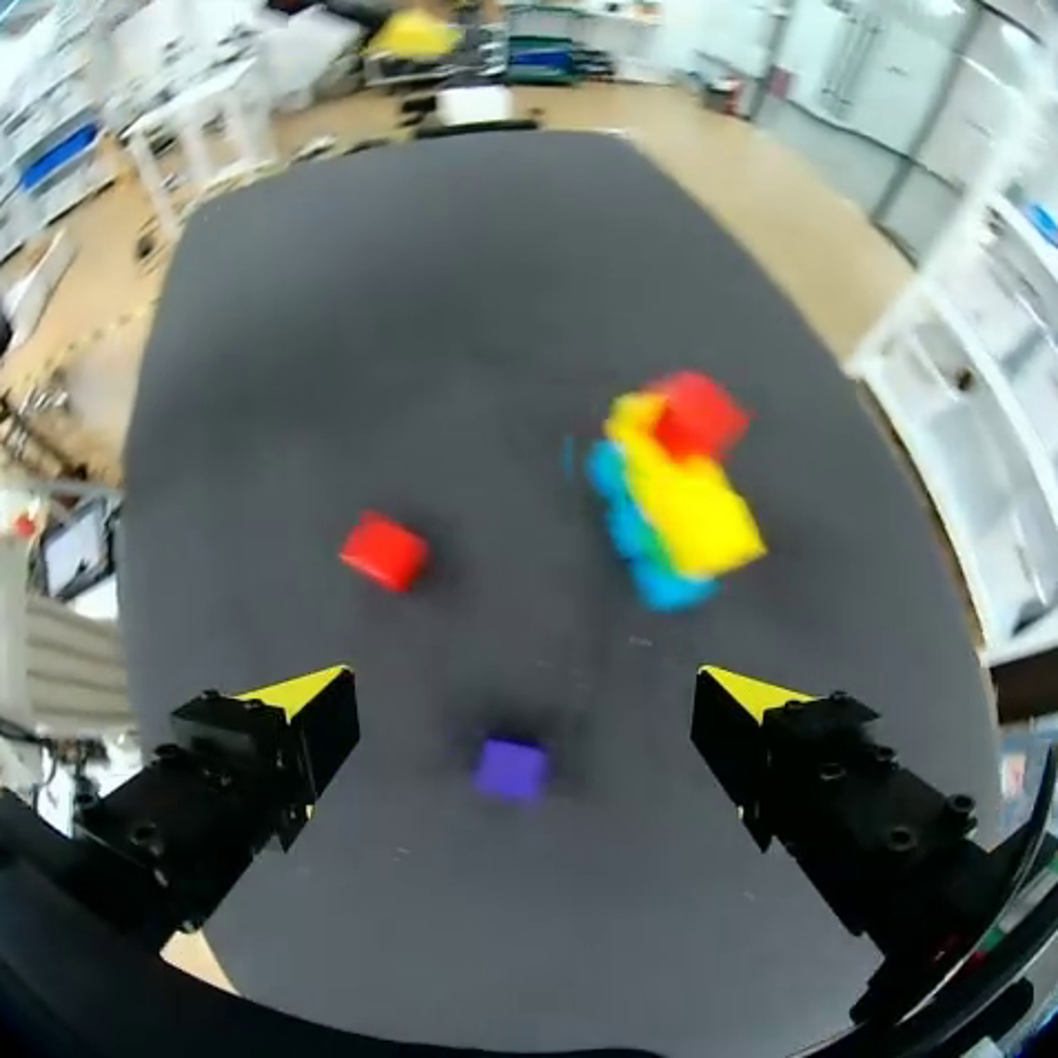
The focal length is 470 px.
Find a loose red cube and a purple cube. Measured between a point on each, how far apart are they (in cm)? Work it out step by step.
Loose red cube: at (384, 551), depth ~ 24.5 cm
Purple cube: at (511, 766), depth ~ 20.7 cm
Offset in the image plane ~ 12.5 cm
Depth offset = 24.5 - 20.7 = 3.8 cm
Total distance = sqrt(offset in the image plane**2 + depth offset**2) = sqrt(12.5**2 + 3.8**2) = 13.1 cm
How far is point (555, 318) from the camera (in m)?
0.368
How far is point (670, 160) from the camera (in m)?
1.876
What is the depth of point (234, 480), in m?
0.281
